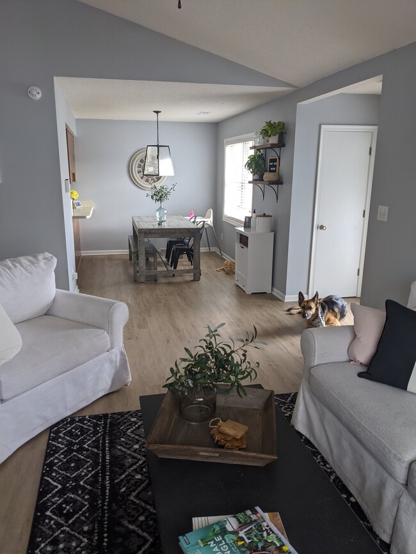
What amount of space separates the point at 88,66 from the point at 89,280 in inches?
116

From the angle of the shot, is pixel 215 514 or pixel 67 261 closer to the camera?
pixel 215 514

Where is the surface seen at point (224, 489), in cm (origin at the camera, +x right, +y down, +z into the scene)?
(6, 77, 157)

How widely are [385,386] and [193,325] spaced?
242 cm

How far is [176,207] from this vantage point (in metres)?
8.27

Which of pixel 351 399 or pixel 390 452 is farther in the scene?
pixel 351 399

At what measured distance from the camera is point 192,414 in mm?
1908

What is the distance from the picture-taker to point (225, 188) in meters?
7.79

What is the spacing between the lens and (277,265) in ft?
17.5

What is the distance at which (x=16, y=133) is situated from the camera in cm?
395

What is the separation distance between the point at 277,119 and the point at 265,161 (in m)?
0.52

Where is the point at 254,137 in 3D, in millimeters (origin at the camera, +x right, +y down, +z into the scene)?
(617, -1865, 5773)

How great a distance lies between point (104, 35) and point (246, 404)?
139 inches

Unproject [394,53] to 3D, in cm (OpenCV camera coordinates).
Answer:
(131, -157, 305)

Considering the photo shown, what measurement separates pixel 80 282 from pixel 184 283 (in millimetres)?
1437

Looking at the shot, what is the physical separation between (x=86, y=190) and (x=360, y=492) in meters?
6.92

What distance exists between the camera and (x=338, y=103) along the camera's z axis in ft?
15.5

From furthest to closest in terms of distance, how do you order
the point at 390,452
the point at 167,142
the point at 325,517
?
the point at 167,142 > the point at 390,452 > the point at 325,517

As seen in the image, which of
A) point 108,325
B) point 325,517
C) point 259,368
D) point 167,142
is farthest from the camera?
point 167,142

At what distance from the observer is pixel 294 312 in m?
4.69

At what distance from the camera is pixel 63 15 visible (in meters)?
3.81

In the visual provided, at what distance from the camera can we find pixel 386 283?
10.8ft

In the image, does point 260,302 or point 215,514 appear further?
point 260,302
